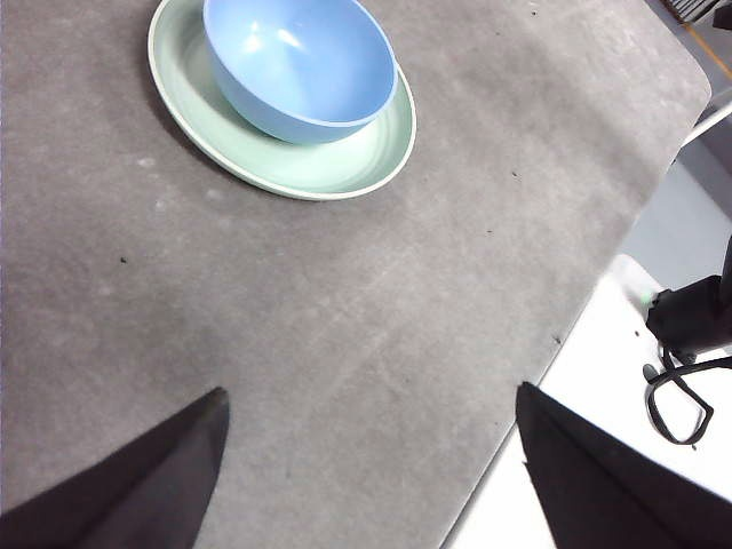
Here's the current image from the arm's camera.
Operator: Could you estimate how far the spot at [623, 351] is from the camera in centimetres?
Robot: Approximately 46.7 centimeters.
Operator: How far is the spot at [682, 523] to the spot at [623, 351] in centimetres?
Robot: About 43.9 centimeters, straight-line.
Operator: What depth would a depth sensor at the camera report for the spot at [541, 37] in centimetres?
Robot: Looks like 61.8 centimeters.
